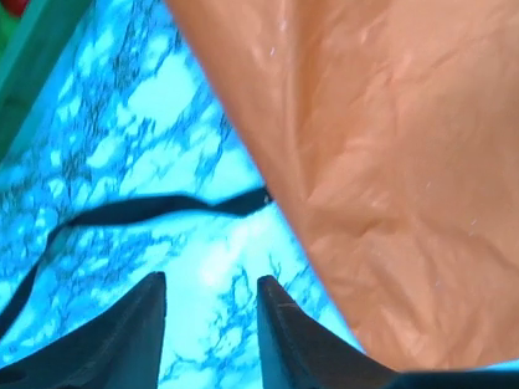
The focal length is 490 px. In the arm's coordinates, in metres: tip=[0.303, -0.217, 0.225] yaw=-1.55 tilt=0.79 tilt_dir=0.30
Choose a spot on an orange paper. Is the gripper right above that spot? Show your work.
Orange paper: at (426, 142)
Going straight down, the gripper lands at: (296, 217)
Gap right in the picture ≈ 0.079 m
Gap up in the picture ≈ 0.048 m
Picture right, in the arm's axes = (cos(yaw), sin(yaw)) = (cos(-1.55), sin(-1.55)) = (0.021, -1.000)
Picture up, in the arm's axes = (-sin(yaw), cos(yaw)) = (1.000, 0.021)
Move = gap right · picture right + gap up · picture up = 0.079 · (0.021, -1.000) + 0.048 · (1.000, 0.021) = (0.050, -0.078) m
New position = tip + move = (0.303, -0.217) + (0.050, -0.078) = (0.353, -0.295) m
Distance to move = √(0.050² + (-0.078)²) = 0.093 m
Lined up (within 0.02 m)? 0.093 ≥ 0.02, so no
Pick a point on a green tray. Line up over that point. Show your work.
Green tray: at (18, 106)
Going straight down, the gripper lands at: (296, 217)
Gap right in the picture ≈ -0.221 m
Gap up in the picture ≈ 0.082 m
Picture right, in the arm's axes = (cos(yaw), sin(yaw)) = (cos(-1.55), sin(-1.55)) = (0.021, -1.000)
Picture up, in the arm's axes = (-sin(yaw), cos(yaw)) = (1.000, 0.021)
Move = gap right · picture right + gap up · picture up = -0.221 · (0.021, -1.000) + 0.082 · (1.000, 0.021) = (0.077, 0.223) m
New position = tip + move = (0.303, -0.217) + (0.077, 0.223) = (0.380, 0.006) m
Distance to move = √(0.077² + 0.223²) = 0.236 m
Already lined up (within 0.02 m)? 0.236 ≥ 0.02, so no
